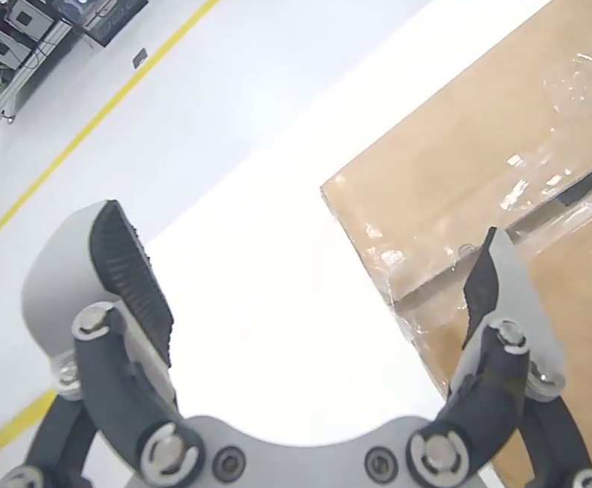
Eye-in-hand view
Between point column 186, row 53 and point column 543, row 89, how far is it (metres)? Digits only.
2.04

Answer this for the image: point column 77, row 354 closer to the camera than point column 229, row 239? Reply YES or NO.
YES

In terms of depth, which comes first from the camera: point column 1, row 366 or point column 14, row 88?
point column 1, row 366

which is nearer, point column 543, row 89 or point column 186, row 53
point column 543, row 89

what depth is point column 105, row 118 at
In metres, please. Digits only.
2.09

Q: distance between point column 14, row 88 and point column 105, row 118 (metres)? Digits only.
1.37

